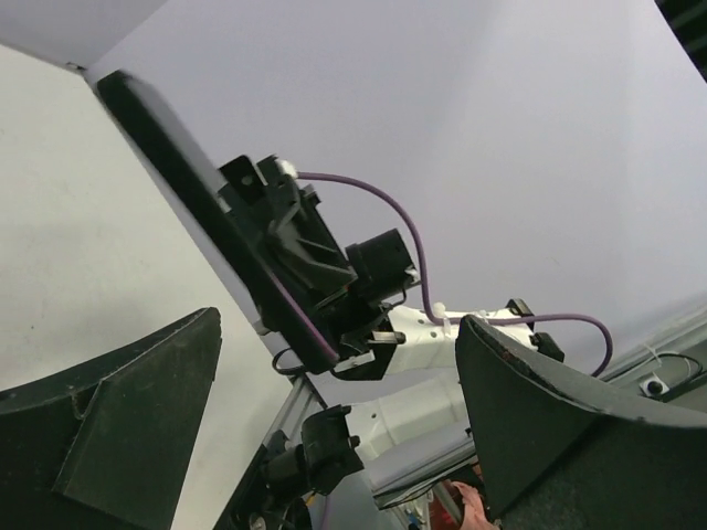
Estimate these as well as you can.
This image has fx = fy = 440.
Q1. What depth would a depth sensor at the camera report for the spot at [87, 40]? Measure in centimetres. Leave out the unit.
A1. 77.4

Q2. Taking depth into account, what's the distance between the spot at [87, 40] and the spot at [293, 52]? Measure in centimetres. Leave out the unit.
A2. 36.9

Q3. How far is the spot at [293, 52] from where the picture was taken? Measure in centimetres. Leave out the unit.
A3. 80.1

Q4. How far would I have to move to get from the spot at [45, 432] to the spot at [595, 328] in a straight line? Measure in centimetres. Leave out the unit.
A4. 92.3

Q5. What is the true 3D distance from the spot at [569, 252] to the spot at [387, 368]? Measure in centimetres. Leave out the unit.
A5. 55.4

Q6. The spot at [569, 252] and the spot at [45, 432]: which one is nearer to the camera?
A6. spot at [45, 432]

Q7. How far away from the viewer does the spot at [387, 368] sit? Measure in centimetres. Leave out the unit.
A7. 42.8

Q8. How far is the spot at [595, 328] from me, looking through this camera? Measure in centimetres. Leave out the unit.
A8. 82.6

